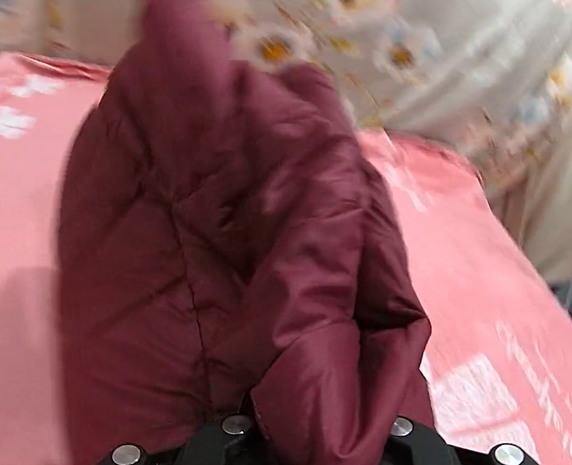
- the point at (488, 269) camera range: 594mm
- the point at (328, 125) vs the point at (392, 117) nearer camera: the point at (328, 125)
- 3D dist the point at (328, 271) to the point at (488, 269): 616mm
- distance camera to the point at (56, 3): 489mm
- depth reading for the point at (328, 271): 98mm
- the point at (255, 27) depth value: 630mm
